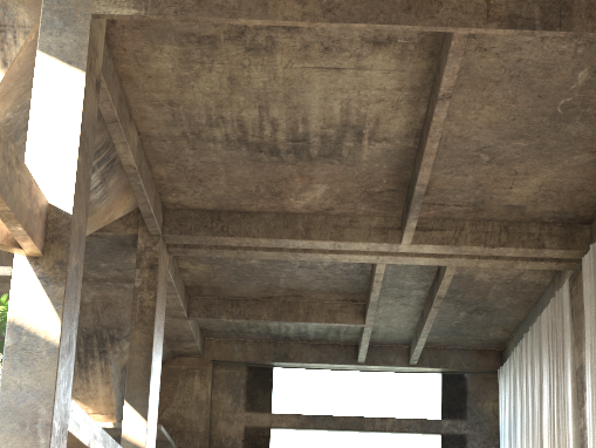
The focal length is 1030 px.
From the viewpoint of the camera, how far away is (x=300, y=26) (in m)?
12.9

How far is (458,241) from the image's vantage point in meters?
19.6

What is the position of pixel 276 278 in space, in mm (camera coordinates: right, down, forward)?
(-479, 1241, 23400)

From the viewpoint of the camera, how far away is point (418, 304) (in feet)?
81.1

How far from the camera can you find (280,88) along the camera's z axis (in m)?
15.5

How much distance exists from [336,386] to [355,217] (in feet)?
126

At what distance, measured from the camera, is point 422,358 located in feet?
92.2

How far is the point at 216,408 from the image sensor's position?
28.0 meters

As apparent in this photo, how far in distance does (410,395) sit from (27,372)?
46660 mm

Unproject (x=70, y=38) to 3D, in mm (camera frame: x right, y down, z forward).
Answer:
(-2700, -2170, 12773)

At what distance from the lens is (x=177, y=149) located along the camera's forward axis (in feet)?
57.5

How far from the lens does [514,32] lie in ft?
42.1

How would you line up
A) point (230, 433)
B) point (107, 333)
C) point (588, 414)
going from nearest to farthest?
point (588, 414)
point (107, 333)
point (230, 433)

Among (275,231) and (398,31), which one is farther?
(275,231)

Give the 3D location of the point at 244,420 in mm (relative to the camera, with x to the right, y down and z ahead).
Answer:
(-1487, 5357, 27825)

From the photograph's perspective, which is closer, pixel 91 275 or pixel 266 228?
pixel 266 228

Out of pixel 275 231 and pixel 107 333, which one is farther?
pixel 107 333

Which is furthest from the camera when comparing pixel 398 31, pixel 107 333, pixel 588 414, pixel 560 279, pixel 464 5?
pixel 107 333

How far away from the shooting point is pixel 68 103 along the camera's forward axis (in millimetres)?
12452

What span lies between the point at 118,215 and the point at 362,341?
8.93 metres

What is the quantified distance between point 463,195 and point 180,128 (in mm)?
5278

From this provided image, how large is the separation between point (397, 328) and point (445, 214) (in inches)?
306

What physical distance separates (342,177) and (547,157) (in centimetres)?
350
